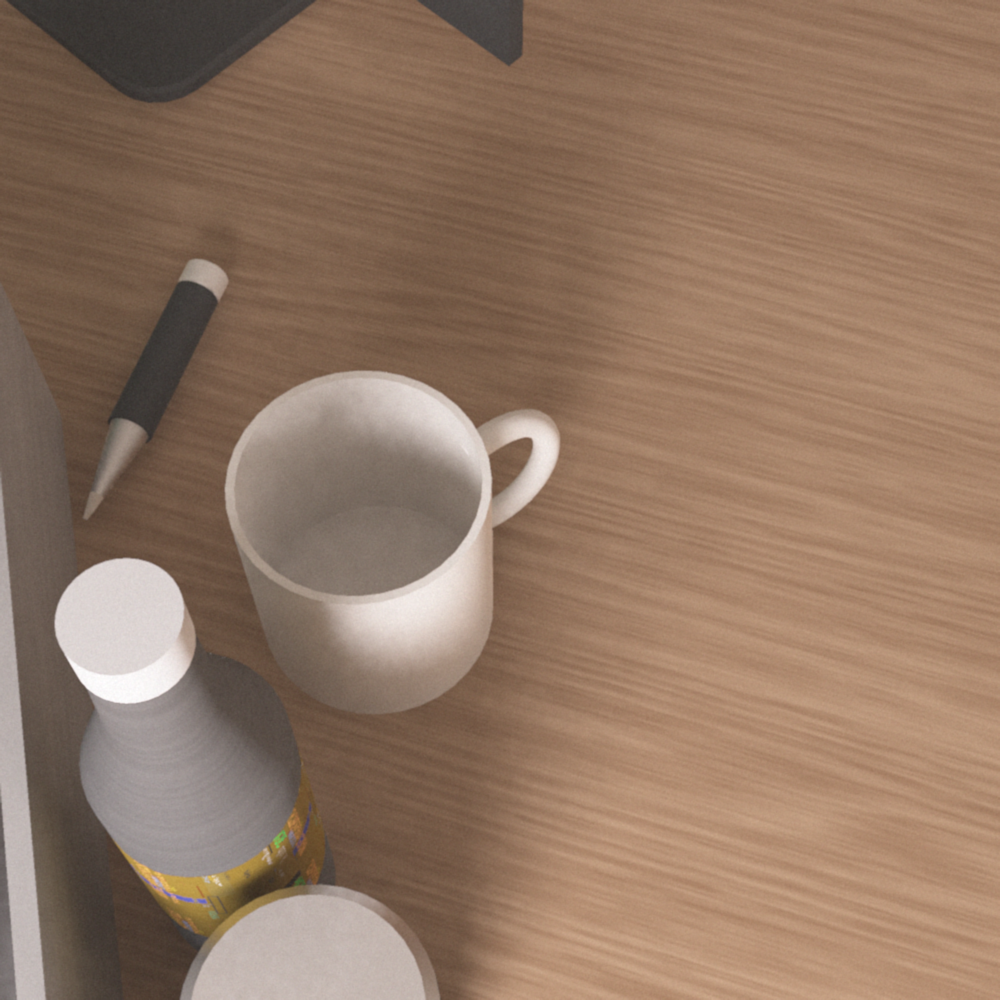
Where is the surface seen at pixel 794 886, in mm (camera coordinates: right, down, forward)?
(105, 137, 594)

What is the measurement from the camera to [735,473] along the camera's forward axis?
672mm

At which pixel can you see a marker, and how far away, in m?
(158, 372), 0.674 m

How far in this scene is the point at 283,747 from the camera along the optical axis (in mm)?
468

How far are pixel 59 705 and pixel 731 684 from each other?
0.245m

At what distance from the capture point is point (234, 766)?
447mm

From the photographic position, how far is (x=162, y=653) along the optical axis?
0.386 m

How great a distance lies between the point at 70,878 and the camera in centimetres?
52.4

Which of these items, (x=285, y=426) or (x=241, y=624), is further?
(x=241, y=624)

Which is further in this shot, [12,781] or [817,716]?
[817,716]

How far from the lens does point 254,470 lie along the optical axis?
1.910 ft

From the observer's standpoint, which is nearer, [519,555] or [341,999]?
[341,999]

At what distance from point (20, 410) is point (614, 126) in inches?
12.10

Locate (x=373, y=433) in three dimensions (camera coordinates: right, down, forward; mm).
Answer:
(-46, -24, 611)

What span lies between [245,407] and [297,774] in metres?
0.238

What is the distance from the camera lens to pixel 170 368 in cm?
67.7

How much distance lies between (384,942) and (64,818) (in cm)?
12.3

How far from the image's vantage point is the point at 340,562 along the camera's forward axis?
64.9cm
